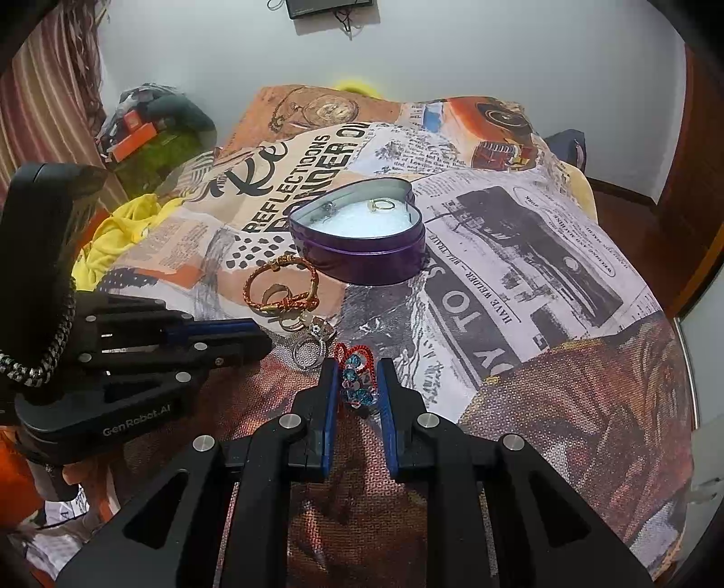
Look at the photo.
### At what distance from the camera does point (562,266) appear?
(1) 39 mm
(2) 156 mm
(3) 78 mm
(2) 156 mm

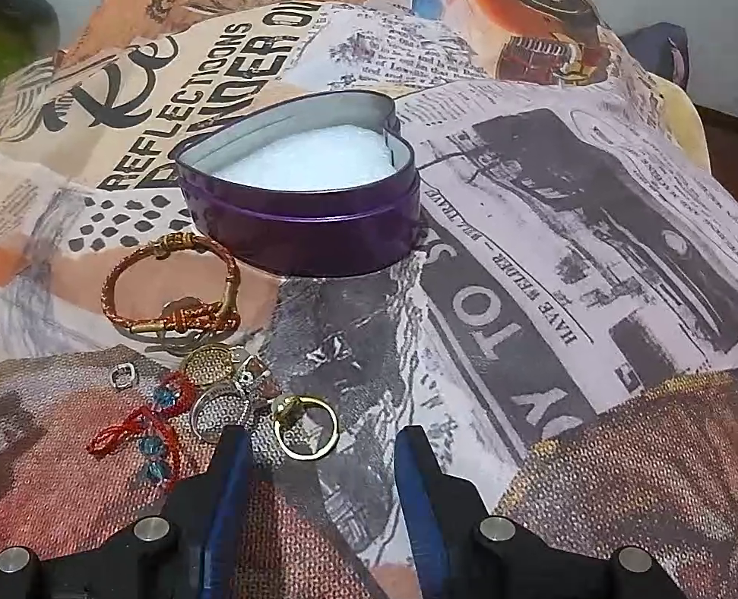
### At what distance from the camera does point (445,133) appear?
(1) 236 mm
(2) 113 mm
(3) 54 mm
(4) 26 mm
(1) 236 mm

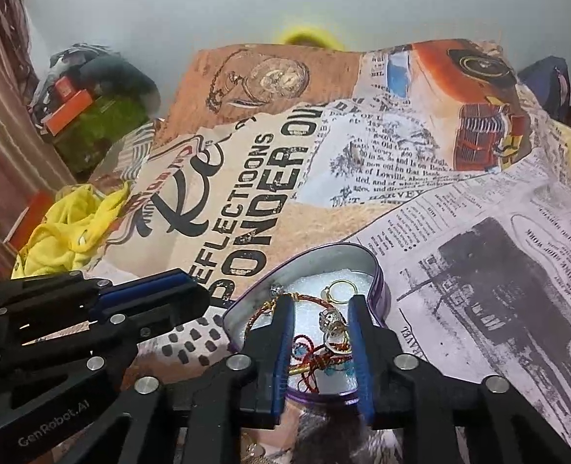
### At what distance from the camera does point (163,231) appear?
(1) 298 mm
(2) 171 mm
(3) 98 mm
(1) 298 mm

